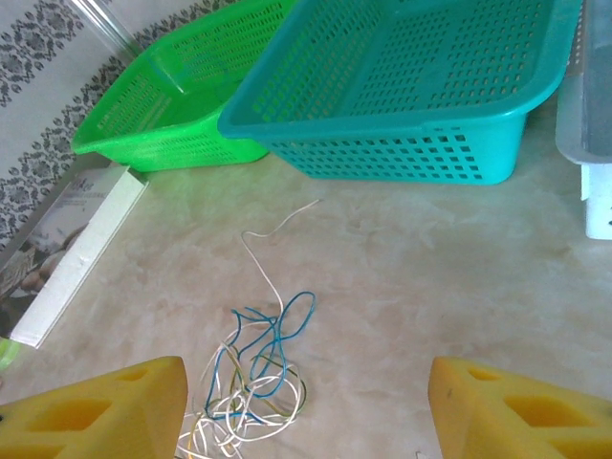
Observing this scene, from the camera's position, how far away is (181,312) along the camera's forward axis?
381 millimetres

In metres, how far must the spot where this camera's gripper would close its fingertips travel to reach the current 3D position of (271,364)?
0.215

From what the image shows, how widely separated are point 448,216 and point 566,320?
107 mm

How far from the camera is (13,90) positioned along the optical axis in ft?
2.092

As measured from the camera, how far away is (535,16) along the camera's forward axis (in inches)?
14.31

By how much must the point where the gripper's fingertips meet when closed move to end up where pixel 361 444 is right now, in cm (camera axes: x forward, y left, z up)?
(13.9, -3.4, -9.6)

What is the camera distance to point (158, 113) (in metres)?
0.669

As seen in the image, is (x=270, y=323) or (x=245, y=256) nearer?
(x=270, y=323)

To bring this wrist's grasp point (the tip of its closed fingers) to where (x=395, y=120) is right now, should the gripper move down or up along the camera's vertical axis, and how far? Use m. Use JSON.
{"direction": "up", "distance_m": 0.103}

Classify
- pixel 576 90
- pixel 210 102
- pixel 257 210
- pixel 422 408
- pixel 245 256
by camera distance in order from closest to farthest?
pixel 576 90 → pixel 422 408 → pixel 245 256 → pixel 257 210 → pixel 210 102

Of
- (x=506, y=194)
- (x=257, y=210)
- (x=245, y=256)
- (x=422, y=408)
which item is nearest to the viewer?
(x=422, y=408)

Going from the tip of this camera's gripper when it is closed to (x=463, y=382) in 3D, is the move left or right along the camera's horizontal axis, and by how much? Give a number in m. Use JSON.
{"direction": "right", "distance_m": 0.031}

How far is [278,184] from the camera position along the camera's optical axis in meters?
0.420

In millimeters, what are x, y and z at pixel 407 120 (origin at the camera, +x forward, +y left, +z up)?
(220, -60, 66)

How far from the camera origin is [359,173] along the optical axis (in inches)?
13.24

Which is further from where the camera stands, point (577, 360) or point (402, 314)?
point (402, 314)

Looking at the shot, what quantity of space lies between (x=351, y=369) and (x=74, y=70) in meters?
0.769

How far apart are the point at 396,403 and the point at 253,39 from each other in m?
0.532

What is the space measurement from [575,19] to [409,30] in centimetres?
29.1

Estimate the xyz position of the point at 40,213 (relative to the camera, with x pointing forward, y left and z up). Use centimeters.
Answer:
(67.8, 48.4, 3.6)

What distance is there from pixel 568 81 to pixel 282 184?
274mm

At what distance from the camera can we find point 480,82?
34.9cm

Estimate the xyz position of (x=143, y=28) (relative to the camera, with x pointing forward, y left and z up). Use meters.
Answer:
(0.732, 0.319, 0.404)

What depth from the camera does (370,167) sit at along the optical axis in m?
0.319

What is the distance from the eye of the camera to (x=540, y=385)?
73 millimetres

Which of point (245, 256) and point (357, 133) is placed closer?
point (357, 133)

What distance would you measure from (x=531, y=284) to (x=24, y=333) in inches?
21.45
